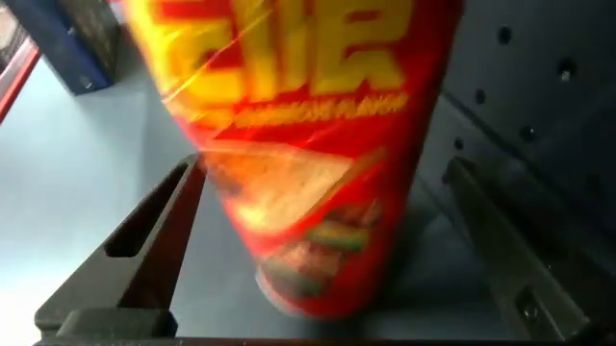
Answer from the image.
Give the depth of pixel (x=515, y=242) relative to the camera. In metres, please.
0.082m.

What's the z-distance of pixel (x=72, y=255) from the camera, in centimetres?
19.2cm.

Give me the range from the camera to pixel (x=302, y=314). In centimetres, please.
15.8cm.

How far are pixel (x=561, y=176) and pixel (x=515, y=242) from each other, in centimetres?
4.6cm.

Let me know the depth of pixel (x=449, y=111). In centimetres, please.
16.3cm.

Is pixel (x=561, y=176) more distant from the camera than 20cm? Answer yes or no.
No.

